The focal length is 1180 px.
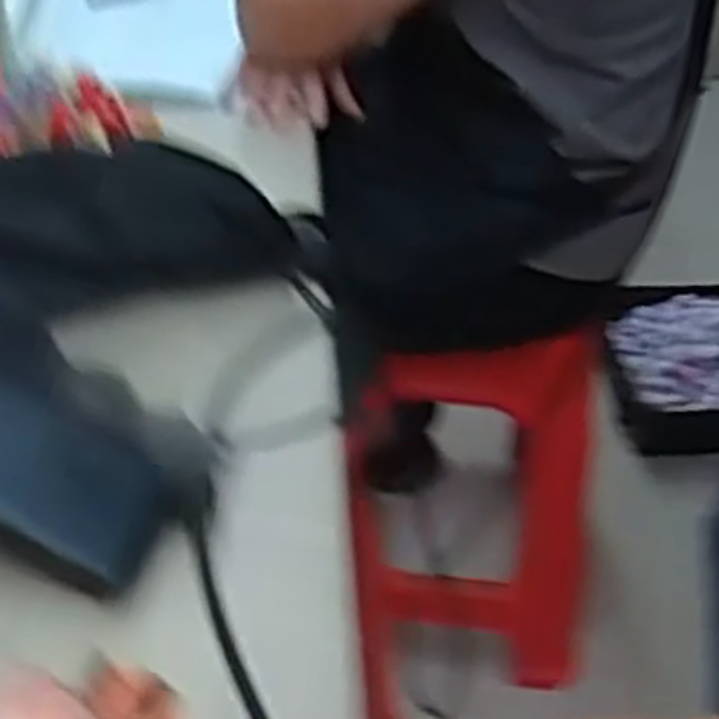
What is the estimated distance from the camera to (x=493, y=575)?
134.8cm

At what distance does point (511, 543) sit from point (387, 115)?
61.6cm

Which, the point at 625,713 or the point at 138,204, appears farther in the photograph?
the point at 625,713

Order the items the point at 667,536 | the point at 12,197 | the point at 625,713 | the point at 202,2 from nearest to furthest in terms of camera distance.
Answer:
the point at 12,197, the point at 202,2, the point at 625,713, the point at 667,536

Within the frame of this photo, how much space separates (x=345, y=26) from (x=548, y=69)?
160 millimetres

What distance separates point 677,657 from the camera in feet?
4.39

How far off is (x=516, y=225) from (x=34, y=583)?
0.58 m

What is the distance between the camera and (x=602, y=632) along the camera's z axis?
4.429ft

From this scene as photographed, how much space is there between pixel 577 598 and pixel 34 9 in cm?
85.6

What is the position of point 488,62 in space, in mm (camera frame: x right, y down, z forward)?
(102, -234, 958)

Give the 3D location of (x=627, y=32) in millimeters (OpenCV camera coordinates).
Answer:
(203, -246, 913)

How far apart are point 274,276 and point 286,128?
231 millimetres

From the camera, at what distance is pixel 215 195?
738mm

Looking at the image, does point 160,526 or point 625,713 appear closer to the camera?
point 160,526

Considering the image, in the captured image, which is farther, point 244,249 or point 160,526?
point 244,249

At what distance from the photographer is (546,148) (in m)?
0.97

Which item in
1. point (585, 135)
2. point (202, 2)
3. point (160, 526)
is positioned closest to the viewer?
point (160, 526)

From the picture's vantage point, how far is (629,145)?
3.147 feet

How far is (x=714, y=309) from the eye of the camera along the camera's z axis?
175.0 centimetres

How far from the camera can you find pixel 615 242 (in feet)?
3.40

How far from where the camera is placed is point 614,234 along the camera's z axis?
1.03 metres

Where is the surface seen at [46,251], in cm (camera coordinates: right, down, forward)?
(-17.7, -6.0, 67.2)

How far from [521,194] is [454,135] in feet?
0.24
